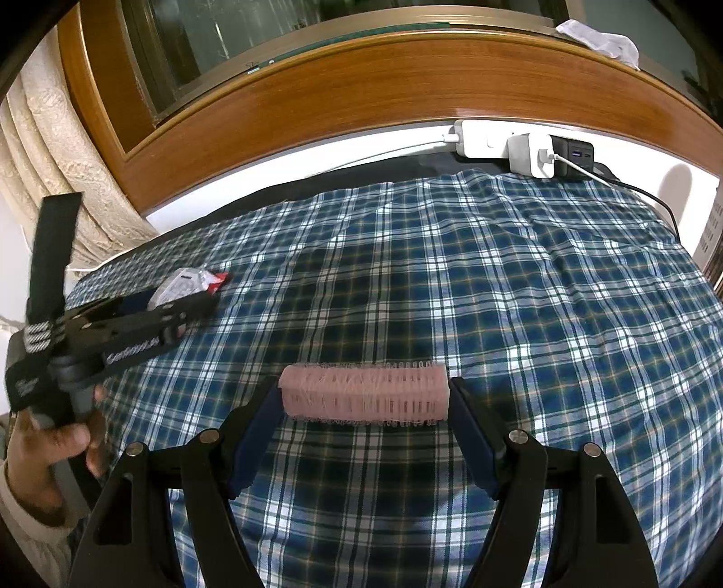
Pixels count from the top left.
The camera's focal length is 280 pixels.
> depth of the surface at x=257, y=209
12.4 inches
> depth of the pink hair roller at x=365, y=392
4.1 inches
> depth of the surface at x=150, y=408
6.1 inches
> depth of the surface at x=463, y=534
3.1 inches
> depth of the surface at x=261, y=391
3.9 inches
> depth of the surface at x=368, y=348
5.9 inches
